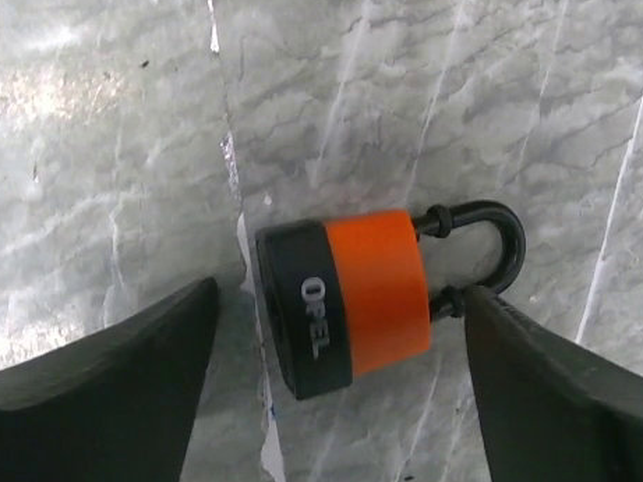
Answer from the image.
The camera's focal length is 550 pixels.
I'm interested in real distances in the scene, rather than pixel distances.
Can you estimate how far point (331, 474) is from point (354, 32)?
Roughly 5.3 inches

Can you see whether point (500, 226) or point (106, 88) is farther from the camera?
Point (500, 226)

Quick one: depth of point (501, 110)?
Roughly 6.6 inches

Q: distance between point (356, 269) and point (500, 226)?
Roughly 2.3 inches

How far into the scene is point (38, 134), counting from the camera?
Roughly 5.5 inches

